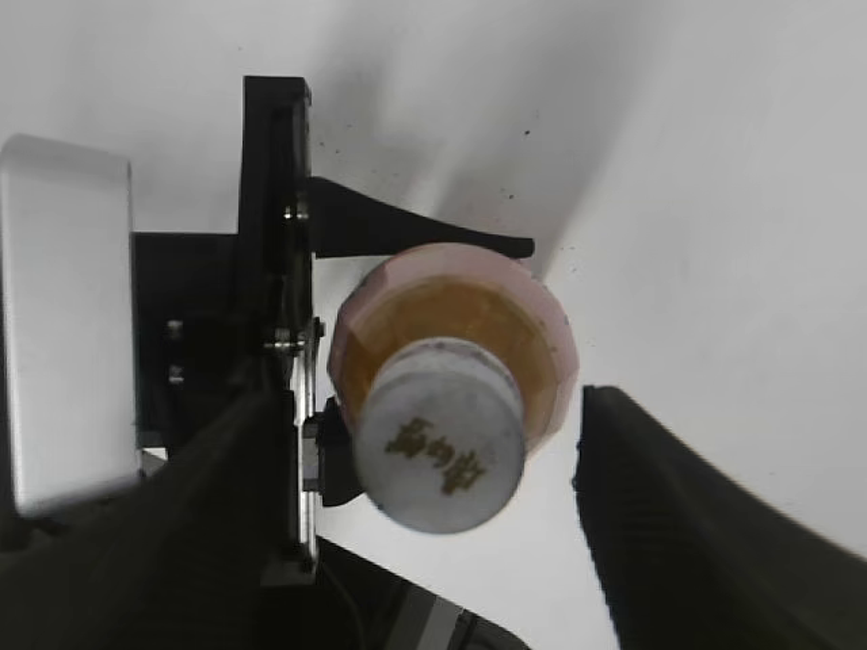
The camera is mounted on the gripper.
**Question:** Are my fingertips within 4 cm of the cap seen at x=442, y=455?
**Answer:** Yes.

